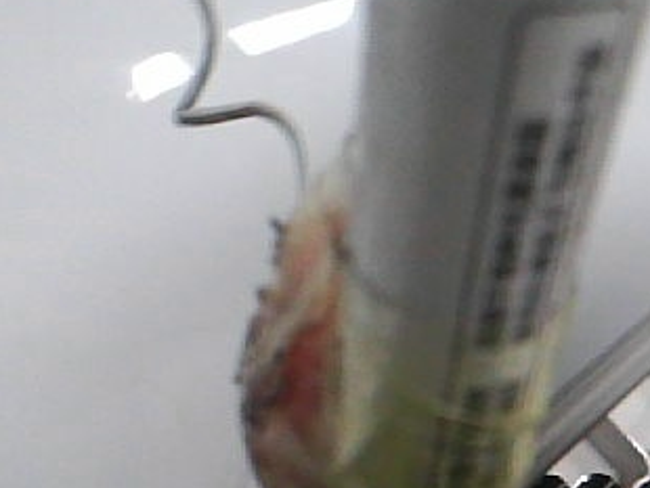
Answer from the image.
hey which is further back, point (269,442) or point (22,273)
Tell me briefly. Point (22,273) lies farther out.
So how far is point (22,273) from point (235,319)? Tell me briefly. Roughly 0.055 m in a straight line.
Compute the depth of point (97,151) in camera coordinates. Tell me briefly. Depth: 0.210 m.
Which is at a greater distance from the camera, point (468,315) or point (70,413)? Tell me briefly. Point (70,413) is further.
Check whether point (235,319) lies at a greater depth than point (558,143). Yes
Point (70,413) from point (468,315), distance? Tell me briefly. approx 0.165 m
